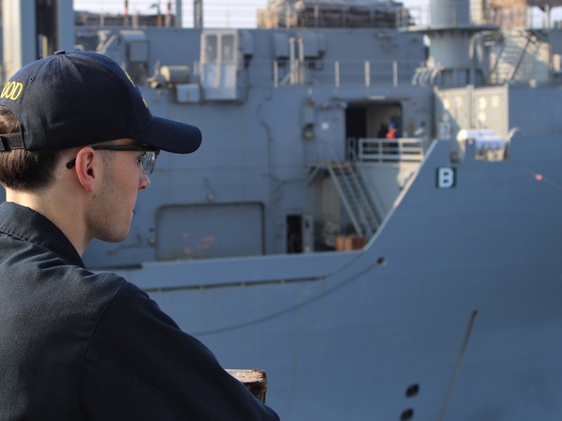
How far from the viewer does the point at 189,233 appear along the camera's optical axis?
13799 mm

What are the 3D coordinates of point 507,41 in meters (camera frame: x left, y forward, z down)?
(-4.55, 20.51, -3.40)

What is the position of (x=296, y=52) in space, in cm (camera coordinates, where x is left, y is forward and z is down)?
(-26, 1734, -273)

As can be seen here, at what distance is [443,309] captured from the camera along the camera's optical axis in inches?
521

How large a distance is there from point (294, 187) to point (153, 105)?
2399 millimetres

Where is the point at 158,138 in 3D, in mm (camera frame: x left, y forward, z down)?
(225, 1828, -132)

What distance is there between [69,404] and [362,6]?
60.0ft

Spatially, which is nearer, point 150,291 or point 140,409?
point 140,409

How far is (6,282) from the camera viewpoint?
5.35 feet

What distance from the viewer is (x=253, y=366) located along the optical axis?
12.3 meters

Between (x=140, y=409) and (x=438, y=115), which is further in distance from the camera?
(x=438, y=115)

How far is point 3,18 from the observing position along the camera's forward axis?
1347cm

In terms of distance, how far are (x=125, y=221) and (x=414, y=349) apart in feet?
37.9

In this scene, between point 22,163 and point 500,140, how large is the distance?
483 inches

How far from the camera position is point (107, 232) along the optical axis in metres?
1.86

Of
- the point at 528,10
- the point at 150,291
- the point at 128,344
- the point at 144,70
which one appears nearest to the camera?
the point at 128,344

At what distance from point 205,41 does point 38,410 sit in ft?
42.0

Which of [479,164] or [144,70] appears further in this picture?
[144,70]

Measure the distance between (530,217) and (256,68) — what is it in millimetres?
5649

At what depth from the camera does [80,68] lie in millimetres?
1739

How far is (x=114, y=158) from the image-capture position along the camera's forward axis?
1.80 meters

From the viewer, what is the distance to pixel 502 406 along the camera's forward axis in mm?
14017

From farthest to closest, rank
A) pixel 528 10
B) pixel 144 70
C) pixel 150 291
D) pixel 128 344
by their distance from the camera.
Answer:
1. pixel 528 10
2. pixel 144 70
3. pixel 150 291
4. pixel 128 344
